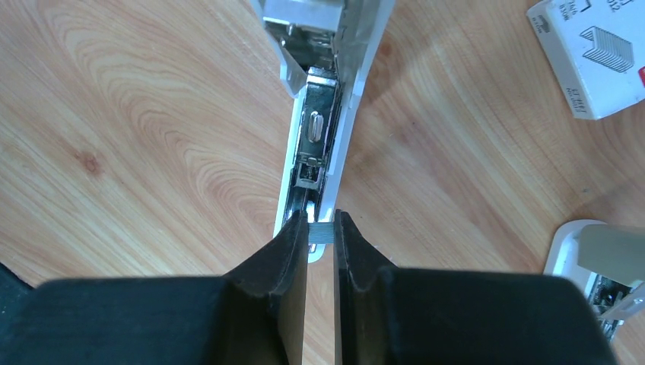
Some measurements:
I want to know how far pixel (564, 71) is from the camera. About 14 cm
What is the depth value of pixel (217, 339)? About 4 cm
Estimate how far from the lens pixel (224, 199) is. About 19 cm
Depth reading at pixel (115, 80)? About 17 cm
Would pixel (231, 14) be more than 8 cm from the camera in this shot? Yes
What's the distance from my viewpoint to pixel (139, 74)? About 17 cm
